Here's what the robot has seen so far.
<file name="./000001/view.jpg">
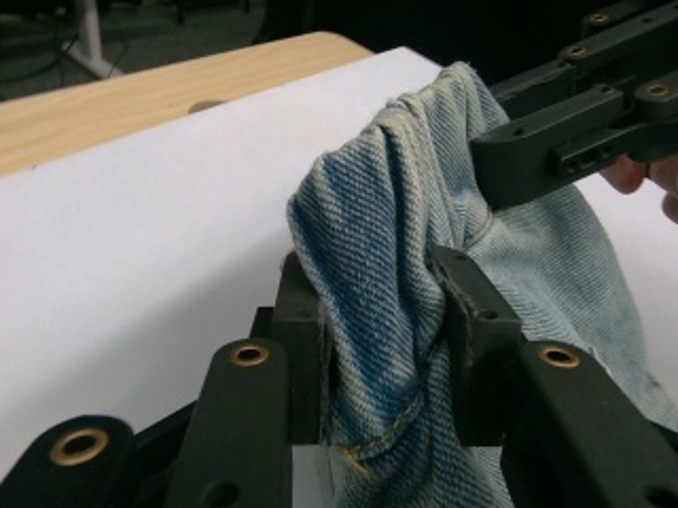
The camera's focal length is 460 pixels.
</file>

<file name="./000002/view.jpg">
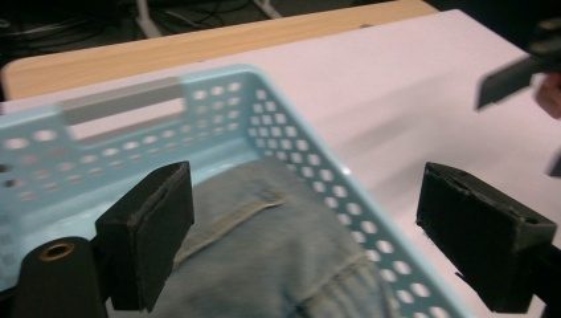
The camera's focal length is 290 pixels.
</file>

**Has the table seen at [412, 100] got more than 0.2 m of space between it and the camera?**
yep

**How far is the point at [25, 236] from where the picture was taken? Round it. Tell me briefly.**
The point at [25, 236] sits about 0.21 m away.

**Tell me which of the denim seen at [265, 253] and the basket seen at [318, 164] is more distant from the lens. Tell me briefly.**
Looks like the basket.

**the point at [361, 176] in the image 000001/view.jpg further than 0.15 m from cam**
nope

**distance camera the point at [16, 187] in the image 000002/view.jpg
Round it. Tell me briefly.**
Estimated at 0.20 m.

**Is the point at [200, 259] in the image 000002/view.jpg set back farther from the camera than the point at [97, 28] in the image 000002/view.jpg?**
nope

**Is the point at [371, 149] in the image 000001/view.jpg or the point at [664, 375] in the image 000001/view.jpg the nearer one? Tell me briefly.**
Closer: the point at [371, 149] in the image 000001/view.jpg

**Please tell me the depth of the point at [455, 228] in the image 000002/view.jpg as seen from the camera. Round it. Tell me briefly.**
The depth is 0.08 m.

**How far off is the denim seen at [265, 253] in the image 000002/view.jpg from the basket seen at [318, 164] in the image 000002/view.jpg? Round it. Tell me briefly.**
I'd say 0.08 m.

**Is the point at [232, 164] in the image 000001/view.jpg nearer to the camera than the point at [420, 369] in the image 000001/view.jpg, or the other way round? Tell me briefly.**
Looks like the point at [420, 369] in the image 000001/view.jpg.

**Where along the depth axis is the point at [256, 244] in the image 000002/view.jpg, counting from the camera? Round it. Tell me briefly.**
The point at [256, 244] in the image 000002/view.jpg sits about 0.17 m away.

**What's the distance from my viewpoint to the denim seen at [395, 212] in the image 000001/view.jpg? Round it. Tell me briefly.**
Depth: 0.09 m.

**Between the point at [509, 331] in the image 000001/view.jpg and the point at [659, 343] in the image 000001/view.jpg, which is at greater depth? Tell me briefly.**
It would be the point at [659, 343] in the image 000001/view.jpg.

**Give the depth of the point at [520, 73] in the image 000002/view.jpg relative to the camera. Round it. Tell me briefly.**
Approximately 0.19 m.

